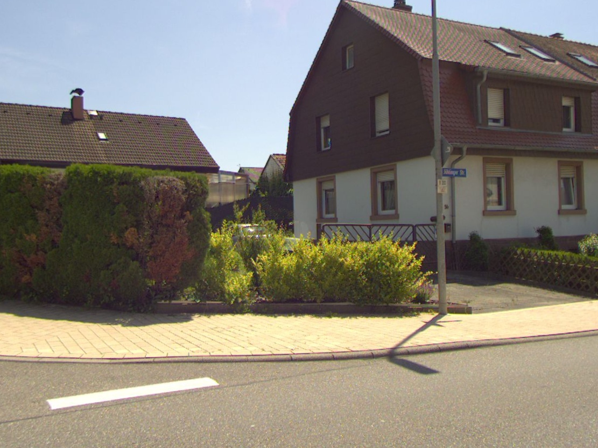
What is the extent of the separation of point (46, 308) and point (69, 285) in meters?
0.60

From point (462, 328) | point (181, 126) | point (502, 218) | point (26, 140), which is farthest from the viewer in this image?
point (181, 126)

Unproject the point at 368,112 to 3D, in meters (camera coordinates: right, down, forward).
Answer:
(2.45, -3.87, 19.52)

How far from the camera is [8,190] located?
8.83 metres

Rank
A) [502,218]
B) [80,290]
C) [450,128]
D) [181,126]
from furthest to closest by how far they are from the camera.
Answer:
1. [181,126]
2. [502,218]
3. [450,128]
4. [80,290]

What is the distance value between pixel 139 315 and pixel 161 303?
0.63 metres

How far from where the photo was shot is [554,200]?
19.7 meters

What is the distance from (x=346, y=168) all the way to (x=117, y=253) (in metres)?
13.4

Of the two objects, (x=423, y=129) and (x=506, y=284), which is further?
(x=423, y=129)

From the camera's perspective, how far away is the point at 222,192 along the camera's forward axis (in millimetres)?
31536

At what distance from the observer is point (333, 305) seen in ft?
31.6

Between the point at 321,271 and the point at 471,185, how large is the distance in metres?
9.47

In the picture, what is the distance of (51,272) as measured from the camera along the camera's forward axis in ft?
28.2

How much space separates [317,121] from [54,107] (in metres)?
17.0

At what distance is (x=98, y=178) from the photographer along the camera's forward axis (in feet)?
27.7

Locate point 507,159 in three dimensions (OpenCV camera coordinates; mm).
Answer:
(6784, -2040, 18489)

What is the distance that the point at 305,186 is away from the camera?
23193 millimetres

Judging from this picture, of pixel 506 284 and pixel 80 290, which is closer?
pixel 80 290

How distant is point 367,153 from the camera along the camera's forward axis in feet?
63.6

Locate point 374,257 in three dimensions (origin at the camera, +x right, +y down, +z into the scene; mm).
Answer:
(1325, 582, 9836)

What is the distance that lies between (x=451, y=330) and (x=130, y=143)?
25.2m

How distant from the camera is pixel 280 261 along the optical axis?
30.8ft
